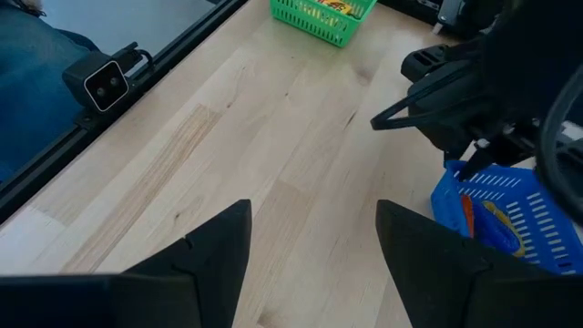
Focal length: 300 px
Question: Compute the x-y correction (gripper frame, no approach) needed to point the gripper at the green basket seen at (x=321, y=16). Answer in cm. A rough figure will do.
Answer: 3 right, 10 up

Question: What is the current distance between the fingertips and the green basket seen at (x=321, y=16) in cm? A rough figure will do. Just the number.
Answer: 39

